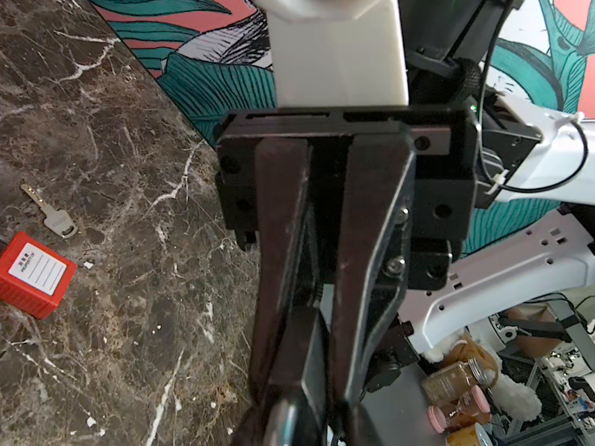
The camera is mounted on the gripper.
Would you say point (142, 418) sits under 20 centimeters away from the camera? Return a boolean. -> False
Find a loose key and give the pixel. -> (49, 212)
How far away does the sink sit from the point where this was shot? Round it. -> Not in frame.
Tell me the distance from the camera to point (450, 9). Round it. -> 18 centimeters.
